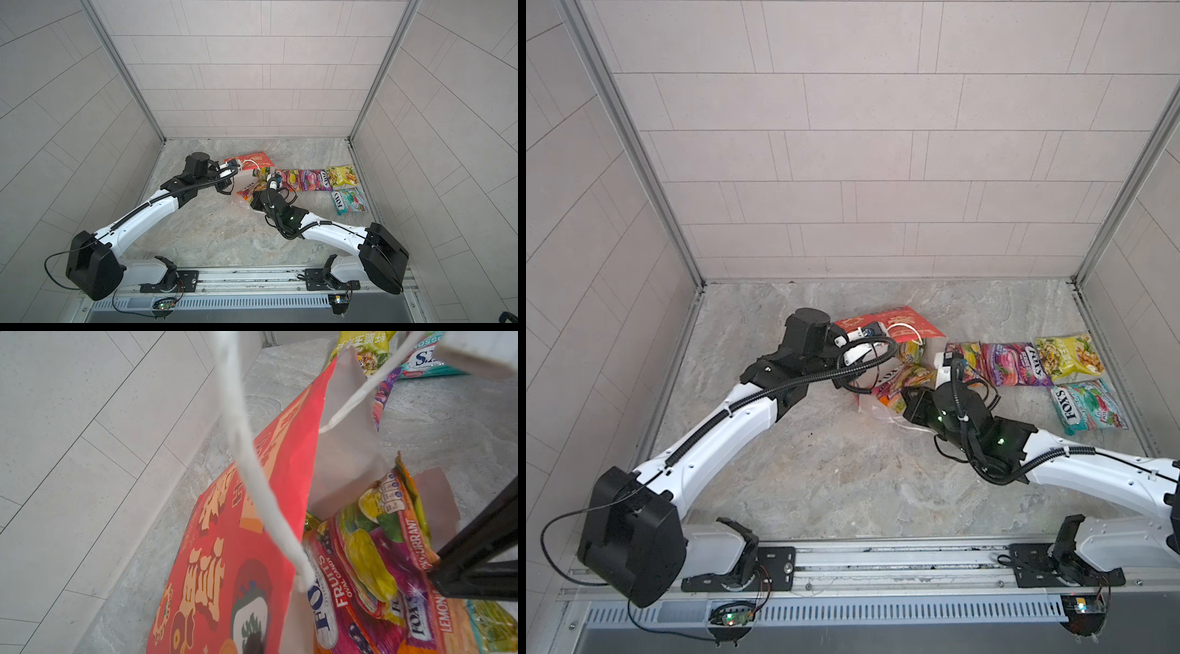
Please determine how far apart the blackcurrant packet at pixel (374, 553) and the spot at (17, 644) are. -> About 0.572 m
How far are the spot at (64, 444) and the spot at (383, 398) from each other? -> About 0.556 m
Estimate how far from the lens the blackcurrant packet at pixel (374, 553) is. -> About 0.172 m
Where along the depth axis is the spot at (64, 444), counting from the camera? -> About 0.386 m
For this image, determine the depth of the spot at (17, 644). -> About 0.357 m
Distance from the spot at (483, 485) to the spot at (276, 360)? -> About 0.555 m
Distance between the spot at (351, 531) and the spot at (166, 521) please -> About 0.416 m
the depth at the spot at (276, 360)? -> About 0.664 m
